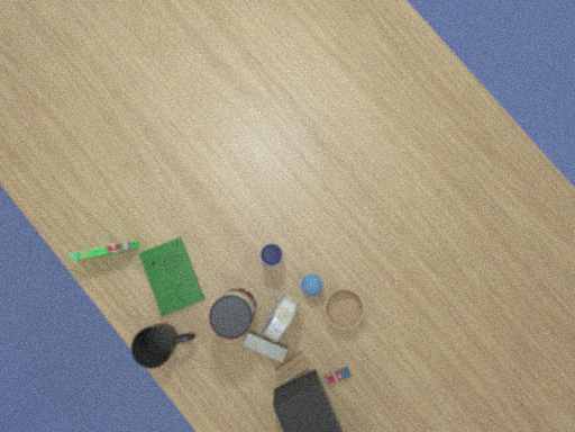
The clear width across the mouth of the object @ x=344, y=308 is 7.1 cm.
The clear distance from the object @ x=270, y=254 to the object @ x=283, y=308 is 5.7 cm.
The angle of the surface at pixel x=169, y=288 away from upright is 90 degrees.
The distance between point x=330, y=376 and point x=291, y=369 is 7.8 cm.
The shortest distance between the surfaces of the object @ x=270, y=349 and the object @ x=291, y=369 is 0.8 cm.
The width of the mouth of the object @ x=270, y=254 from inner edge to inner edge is 3.9 cm.
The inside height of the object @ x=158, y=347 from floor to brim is 6.0 cm.
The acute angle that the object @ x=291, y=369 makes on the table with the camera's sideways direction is 33 degrees.
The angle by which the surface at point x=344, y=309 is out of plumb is 90 degrees.
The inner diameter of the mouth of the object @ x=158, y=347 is 7.2 cm.
